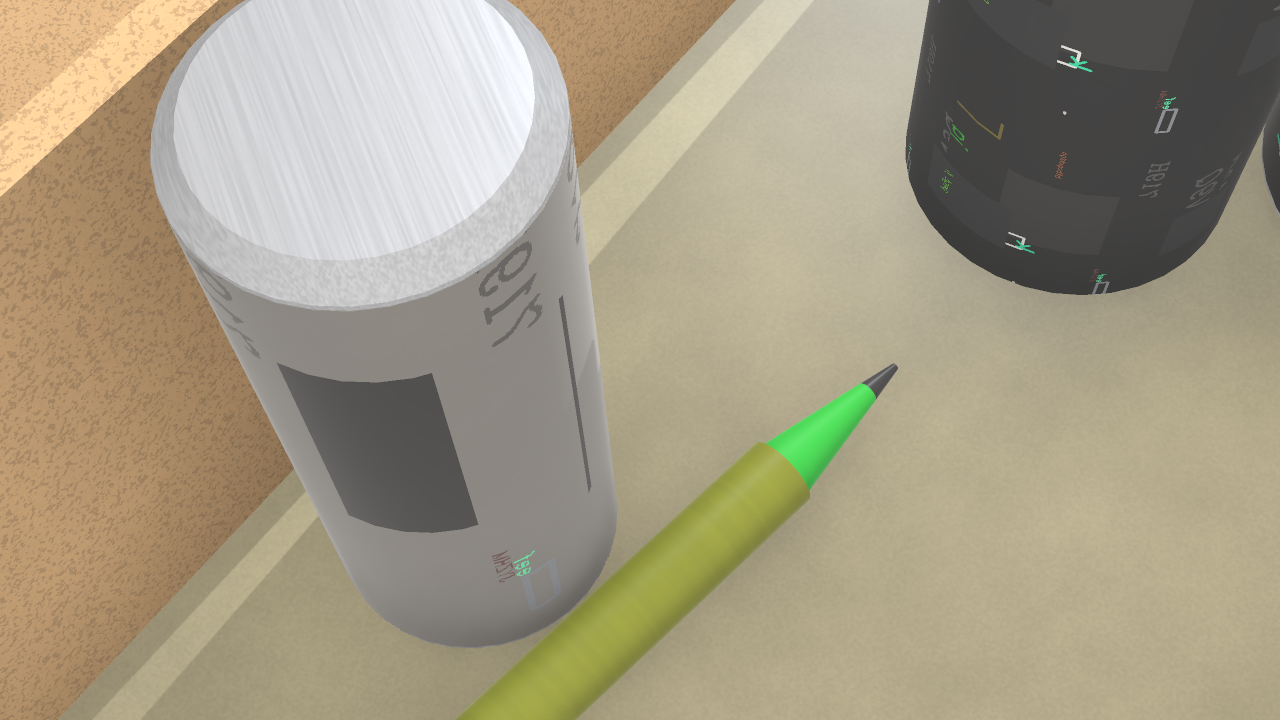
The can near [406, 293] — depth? ~20.7 cm
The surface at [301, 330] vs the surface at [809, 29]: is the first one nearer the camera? Yes
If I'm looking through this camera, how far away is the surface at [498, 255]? ~21.0 cm
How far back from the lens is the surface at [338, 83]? ~21.7 cm
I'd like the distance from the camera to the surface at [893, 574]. ~32.6 cm
